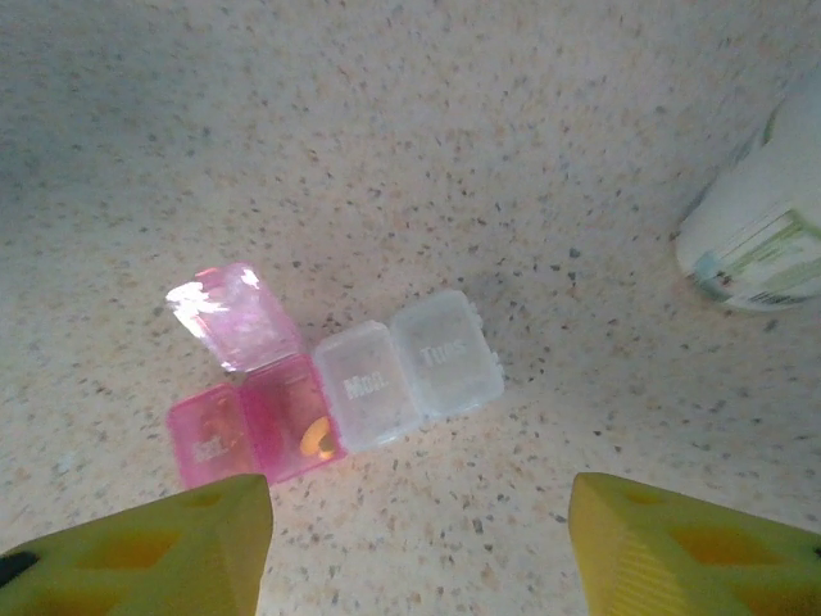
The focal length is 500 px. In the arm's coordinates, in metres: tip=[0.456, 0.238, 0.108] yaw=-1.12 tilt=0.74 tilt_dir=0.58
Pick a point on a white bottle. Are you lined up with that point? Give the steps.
White bottle: at (748, 244)
Where the gripper would land, going straight down: (447, 478)
Offset right in the picture ≈ 0.089 m
Offset up in the picture ≈ 0.064 m
Picture right, in the arm's axes = (cos(yaw), sin(yaw)) = (cos(-1.12), sin(-1.12)) = (0.436, -0.900)
Picture up, in the arm's axes = (-sin(yaw), cos(yaw)) = (0.900, 0.436)
Move = offset right · picture right + offset up · picture up = 0.089 · (0.436, -0.900) + 0.064 · (0.900, 0.436) = (0.096, -0.052) m
New position = tip + move = (0.456, 0.238) + (0.096, -0.052) = (0.552, 0.186) m
Length of the move = √(0.096² + (-0.052)²) = 0.109 m
Lined up (within 0.02 m)? 0.109 ≥ 0.02, so no
